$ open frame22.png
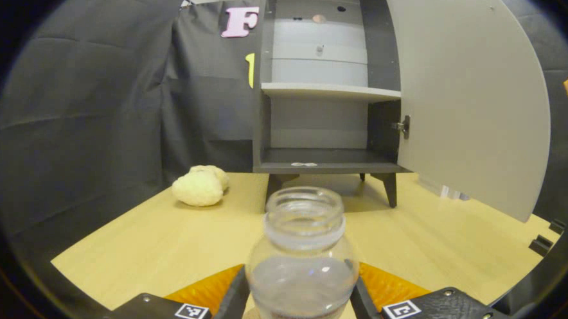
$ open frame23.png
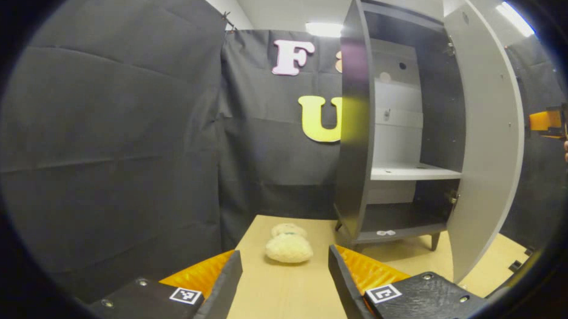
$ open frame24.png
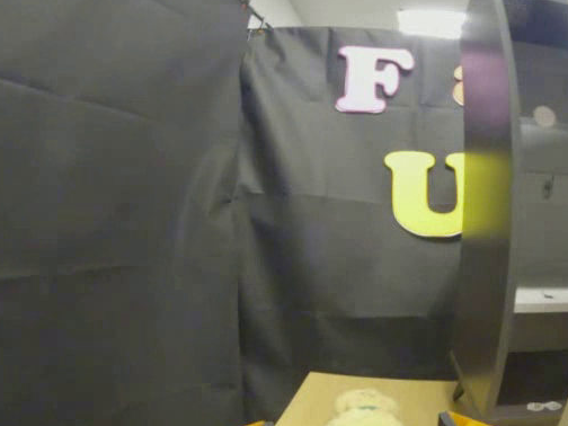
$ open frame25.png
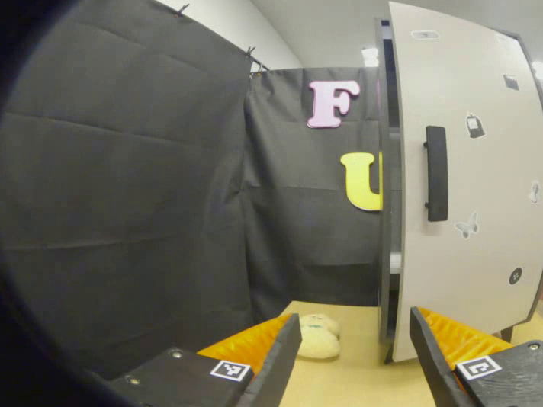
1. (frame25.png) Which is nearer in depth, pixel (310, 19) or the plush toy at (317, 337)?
Closer: the plush toy at (317, 337)
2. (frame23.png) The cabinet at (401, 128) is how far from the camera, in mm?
About 701 millimetres from the camera.
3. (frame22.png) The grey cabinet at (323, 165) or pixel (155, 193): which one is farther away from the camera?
My answer is pixel (155, 193).
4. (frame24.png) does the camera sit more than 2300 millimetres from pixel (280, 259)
No
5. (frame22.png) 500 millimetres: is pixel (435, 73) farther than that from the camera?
No
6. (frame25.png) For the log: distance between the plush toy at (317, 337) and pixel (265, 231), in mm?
It comes to 708 millimetres.
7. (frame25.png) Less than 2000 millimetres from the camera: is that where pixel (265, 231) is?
Yes
